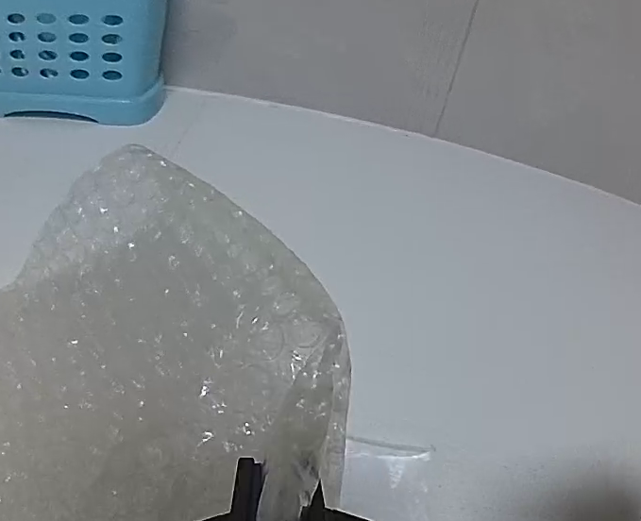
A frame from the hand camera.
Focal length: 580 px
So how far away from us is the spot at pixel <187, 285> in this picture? 19.5 centimeters.
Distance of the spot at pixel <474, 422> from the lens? 26.1 centimeters.
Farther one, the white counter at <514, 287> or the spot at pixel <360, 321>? The white counter at <514, 287>.
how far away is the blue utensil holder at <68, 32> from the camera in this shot 36.5 centimeters.
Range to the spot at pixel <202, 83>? 47.3 centimeters.
